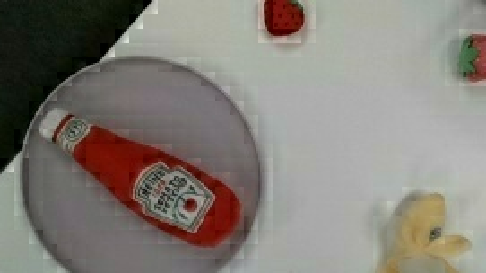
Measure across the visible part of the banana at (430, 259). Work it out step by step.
True size ≈ 7.7 cm
Opposite edges: (394, 243), (458, 271)
Size in pixels = √((458 − 394)² + (271 − 243)²) = 70 px
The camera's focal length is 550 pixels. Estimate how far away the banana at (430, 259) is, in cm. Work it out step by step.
Distance from the camera = focal length × true size / size in pixels = 550 × 7.7 / 70 = 60.5 cm
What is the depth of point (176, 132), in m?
0.585
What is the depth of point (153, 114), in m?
0.583
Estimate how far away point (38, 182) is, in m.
0.579
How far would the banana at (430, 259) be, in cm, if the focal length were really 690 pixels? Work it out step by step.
Distance from the camera = focal length × true size / size in pixels = 690 × 7.7 / 70 = 75.9 cm
